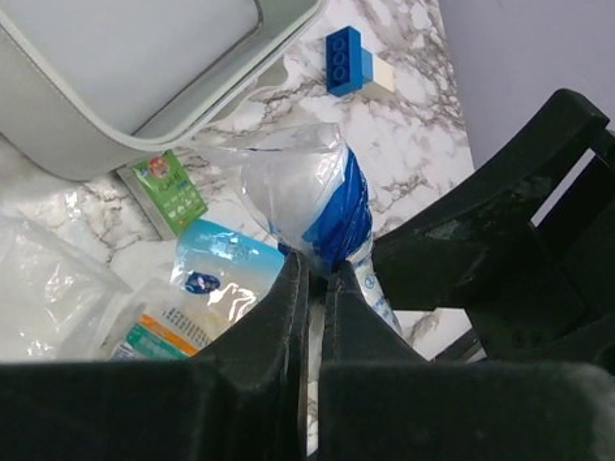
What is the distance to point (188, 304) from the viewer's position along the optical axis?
1.176ft

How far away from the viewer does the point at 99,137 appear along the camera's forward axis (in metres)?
0.256

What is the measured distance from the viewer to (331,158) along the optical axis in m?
0.131

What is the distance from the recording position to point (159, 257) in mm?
358

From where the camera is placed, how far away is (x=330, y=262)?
0.133 m

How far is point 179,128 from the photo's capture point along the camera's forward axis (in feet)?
0.931

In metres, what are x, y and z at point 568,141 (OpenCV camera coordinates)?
(0.086, -0.029, 0.161)

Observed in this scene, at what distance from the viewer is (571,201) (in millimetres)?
184

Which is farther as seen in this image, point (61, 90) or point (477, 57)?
point (477, 57)

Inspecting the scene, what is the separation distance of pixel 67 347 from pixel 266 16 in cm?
30.6

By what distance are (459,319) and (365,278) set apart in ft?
1.804

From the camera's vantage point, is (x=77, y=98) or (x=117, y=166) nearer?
(x=77, y=98)

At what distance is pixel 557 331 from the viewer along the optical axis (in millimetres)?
173

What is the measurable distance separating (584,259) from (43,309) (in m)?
0.263

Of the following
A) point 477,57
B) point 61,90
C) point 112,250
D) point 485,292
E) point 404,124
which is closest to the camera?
point 485,292

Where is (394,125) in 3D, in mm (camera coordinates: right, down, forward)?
(104, -126, 601)

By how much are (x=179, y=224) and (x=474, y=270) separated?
0.719 ft

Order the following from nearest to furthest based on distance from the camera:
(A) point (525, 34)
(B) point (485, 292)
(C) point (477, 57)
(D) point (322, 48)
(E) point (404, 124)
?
(B) point (485, 292) < (D) point (322, 48) < (E) point (404, 124) < (A) point (525, 34) < (C) point (477, 57)

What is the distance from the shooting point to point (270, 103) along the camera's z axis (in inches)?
17.90

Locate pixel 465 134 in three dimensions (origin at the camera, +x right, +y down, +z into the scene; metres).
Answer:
(0.239, -0.145, 0.749)

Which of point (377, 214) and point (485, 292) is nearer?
point (485, 292)

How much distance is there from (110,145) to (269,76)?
15.6 cm

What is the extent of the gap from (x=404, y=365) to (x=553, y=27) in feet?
2.610
